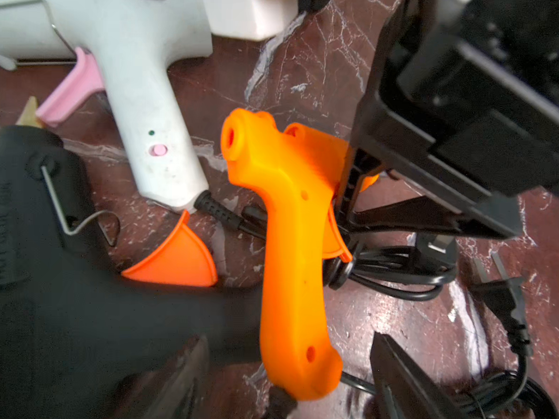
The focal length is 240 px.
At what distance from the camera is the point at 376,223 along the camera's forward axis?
0.121 metres

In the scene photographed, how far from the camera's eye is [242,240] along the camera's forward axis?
0.512 ft

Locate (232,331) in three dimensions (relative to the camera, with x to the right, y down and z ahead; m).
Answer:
(-0.022, 0.053, 0.112)

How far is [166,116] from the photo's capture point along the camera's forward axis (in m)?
0.141

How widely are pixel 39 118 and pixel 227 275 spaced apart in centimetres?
13.5

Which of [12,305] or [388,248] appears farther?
[388,248]

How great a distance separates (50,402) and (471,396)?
0.207 m

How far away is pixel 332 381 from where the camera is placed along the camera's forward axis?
84mm

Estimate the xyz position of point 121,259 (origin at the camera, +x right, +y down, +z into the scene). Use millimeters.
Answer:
(-92, 27, 144)

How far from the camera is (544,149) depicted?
5.2 centimetres

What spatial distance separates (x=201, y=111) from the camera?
176mm

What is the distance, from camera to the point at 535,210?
19.3 centimetres

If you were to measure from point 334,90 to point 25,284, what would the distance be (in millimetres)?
217

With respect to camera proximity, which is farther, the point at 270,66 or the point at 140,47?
the point at 270,66

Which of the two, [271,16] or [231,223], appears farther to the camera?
[231,223]

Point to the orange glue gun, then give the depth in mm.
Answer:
(291, 218), 89 mm

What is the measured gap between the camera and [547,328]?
0.549 feet

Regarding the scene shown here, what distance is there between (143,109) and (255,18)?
9.0 centimetres
